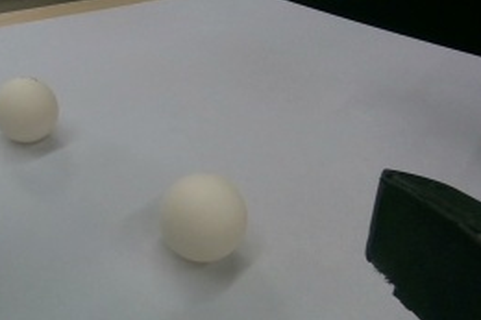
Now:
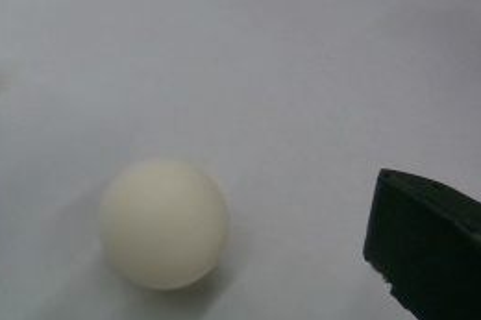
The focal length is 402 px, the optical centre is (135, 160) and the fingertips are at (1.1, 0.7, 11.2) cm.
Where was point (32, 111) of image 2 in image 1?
[100, 153]
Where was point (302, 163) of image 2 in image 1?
[308, 191]
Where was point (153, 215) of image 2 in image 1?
[198, 204]
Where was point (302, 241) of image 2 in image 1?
[306, 242]
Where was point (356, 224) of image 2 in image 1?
[356, 236]
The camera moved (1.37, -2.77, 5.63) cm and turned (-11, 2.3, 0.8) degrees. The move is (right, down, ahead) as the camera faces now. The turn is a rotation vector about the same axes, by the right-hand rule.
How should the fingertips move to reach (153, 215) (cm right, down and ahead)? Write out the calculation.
In image 1: (198, 204)
Lens distortion: small
Without the rotation = (198, 204) rotated by (11, -2.3, -0.8) degrees = (181, 126)
Disparity in y = 126 - 215 = -89 px
Pixels from centre = 126 - 160 = -34 px
Depth = (focal length × move down - pixels from centre × move ahead) / disparity = (402 × (-2.77) - (-34) × 5.63) / (-89) = (-1113.54 - (-191.42)) / (-89) = -922.12 / (-89) = 10.4 cm
Right of the camera = (x - centre x) × depth / focal length = (153 - 135) × 10.4 / 402 = 0.5 cm
Down from the camera = (y - centre y) × depth / focal length = (215 - 160) × 10.4 / 402 = 1.4 cm
Offset = (right, down, depth) - fingertips = (0.5, 1.4, 10.4) - (1.1, 0.7, 11.2) = (-0.6, 0.7, -0.8) cm
Would closing now pinch that exact spot? yes
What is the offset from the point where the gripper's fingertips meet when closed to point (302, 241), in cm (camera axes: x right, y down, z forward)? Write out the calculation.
In image 1: (306, 242)
Lens distortion: small
Without the rotation = (306, 242) rotated by (11, -2.3, -0.8) degrees = (285, 161)
Disparity in y = 161 - 241 = -80 px
Pixels from centre = 161 - 160 = 1 px
Depth = (focal length × move down - pixels from centre × move ahead) / disparity = (402 × (-2.77) - 1 × 5.63) / (-80) = (-1113.54 - 5.63) / (-80) = -1119.17 / (-80) = 14.0 cm
Right of the camera = (x - centre x) × depth / focal length = (302 - 135) × 14.0 / 402 = 5.8 cm
Down from the camera = (y - centre y) × depth / focal length = (241 - 160) × 14.0 / 402 = 2.8 cm
Offset = (right, down, depth) - fingertips = (5.8, 2.8, 14.0) - (1.1, 0.7, 11.2) = (4.7, 2.1, 2.8) cm
Would closing now pinch that exact spot? no
